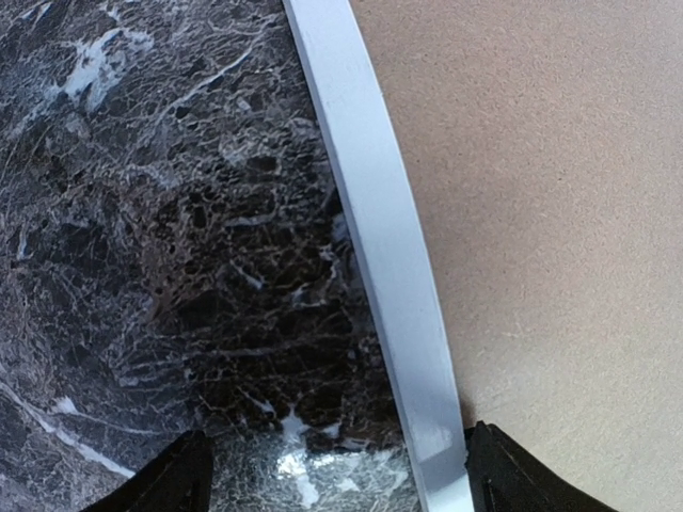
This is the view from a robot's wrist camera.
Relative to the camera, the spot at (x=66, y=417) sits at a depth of 95 mm.
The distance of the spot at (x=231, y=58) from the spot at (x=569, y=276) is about 123 mm.
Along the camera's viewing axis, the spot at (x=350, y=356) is 102 mm out.
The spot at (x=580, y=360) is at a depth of 102 mm.
